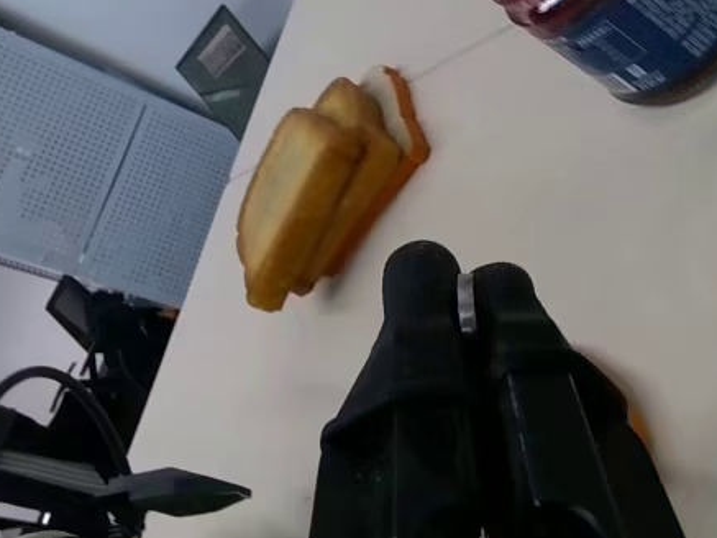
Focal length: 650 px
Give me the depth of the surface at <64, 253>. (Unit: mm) about 1600 millimeters
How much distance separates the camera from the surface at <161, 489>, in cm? about 26.4 centimeters
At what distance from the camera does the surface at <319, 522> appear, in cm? about 6.1 centimeters
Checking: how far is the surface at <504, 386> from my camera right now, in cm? about 6.7 centimeters
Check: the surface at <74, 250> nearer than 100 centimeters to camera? nope
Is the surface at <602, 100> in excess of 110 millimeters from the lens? yep
